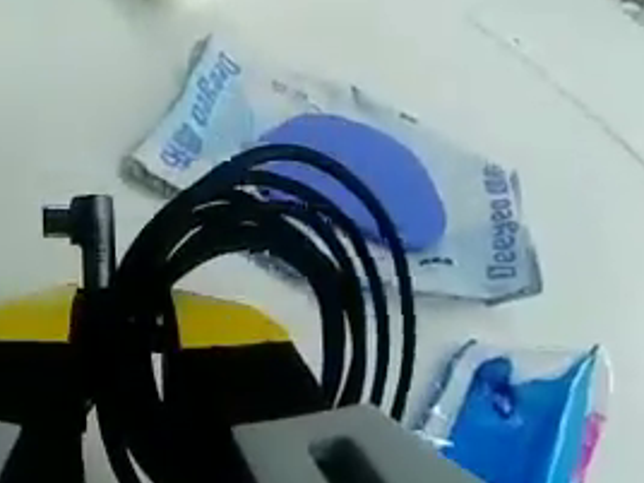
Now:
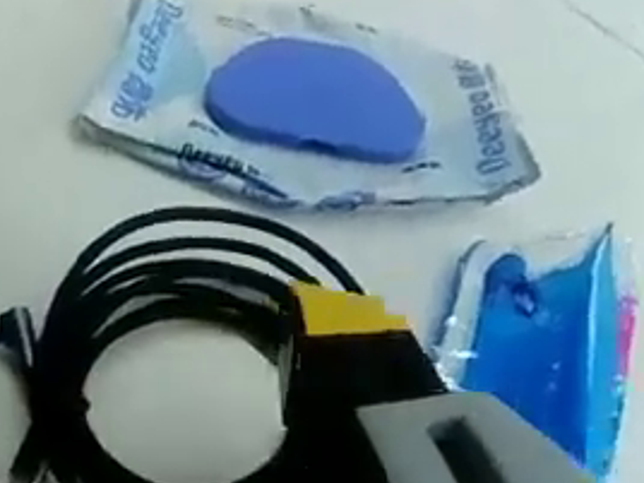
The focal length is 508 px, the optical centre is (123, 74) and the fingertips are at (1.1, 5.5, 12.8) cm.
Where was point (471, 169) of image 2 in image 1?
[481, 272]
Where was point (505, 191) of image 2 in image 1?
[508, 297]
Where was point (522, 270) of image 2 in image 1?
[508, 374]
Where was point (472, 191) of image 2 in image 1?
[477, 292]
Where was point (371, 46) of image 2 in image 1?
[409, 136]
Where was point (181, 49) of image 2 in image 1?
[234, 107]
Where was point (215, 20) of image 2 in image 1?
[269, 84]
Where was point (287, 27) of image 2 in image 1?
[336, 104]
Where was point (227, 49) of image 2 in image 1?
[277, 115]
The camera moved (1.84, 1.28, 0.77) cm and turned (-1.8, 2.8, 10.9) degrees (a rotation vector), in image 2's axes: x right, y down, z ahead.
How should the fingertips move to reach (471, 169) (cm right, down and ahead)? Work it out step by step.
Same point in image 1: (481, 272)
Lens distortion: too large to triangulate
Depth: about 19.3 cm
Right of the camera: about 16.2 cm
Down from the camera: about 4.5 cm
From the fingertips = (right, down, depth) - fingertips = (16.2, 4.5, 19.3) - (1.1, 5.5, 12.8) = (15.1, -1.0, 6.5) cm
Is that point where the fingertips would close? no
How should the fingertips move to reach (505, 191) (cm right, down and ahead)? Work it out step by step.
Same point in image 1: (508, 297)
Lens distortion: too large to triangulate
Depth: about 17.7 cm
Right of the camera: about 17.2 cm
Down from the camera: about 5.3 cm
From the fingertips = (right, down, depth) - fingertips = (17.2, 5.3, 17.7) - (1.1, 5.5, 12.8) = (16.1, -0.2, 4.9) cm
Is that point where the fingertips would close? no
